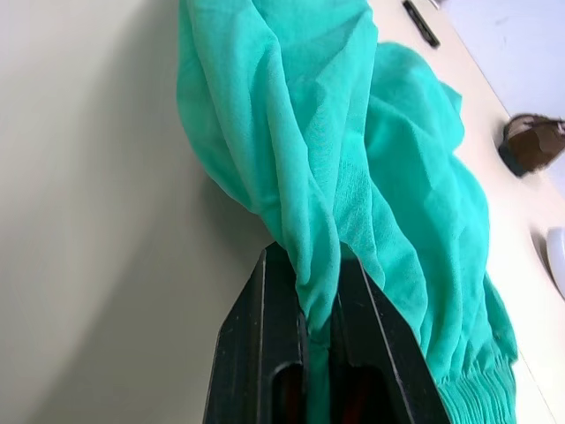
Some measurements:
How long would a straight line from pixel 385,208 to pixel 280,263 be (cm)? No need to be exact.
Straight-line distance, pixel 385,208 to pixel 280,263: 6 centimetres.

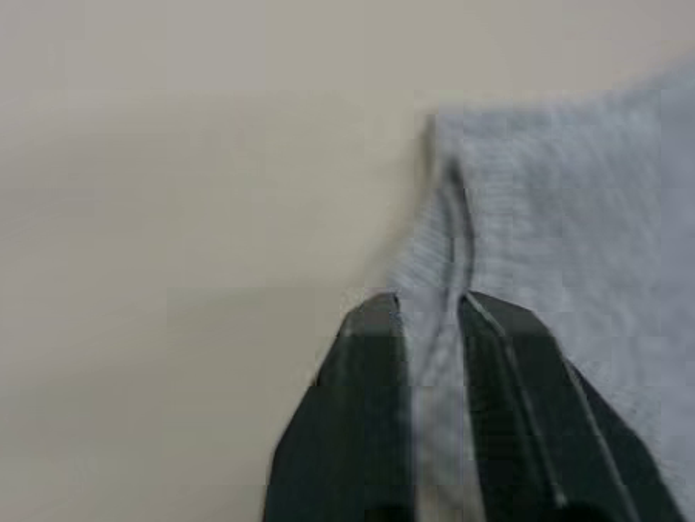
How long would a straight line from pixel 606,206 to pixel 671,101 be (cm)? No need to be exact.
Straight-line distance, pixel 606,206 to pixel 671,101: 5 centimetres.

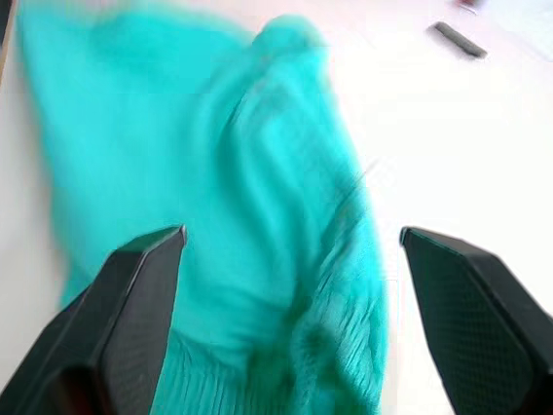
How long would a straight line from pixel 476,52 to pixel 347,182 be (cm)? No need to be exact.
Straight-line distance, pixel 476,52 to pixel 347,182: 46 centimetres.

